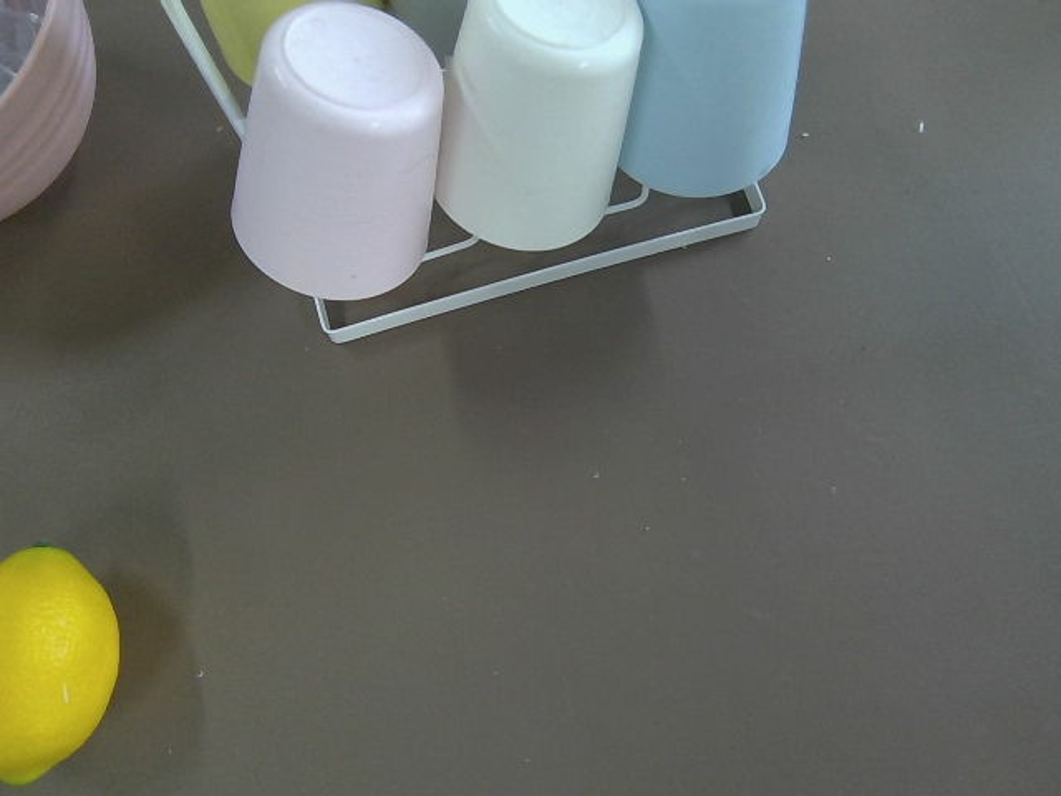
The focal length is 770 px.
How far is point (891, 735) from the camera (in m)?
0.334
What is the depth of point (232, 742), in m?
0.337
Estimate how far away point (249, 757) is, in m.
0.335
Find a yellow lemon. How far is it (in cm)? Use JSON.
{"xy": [57, 612], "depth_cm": 30.5}
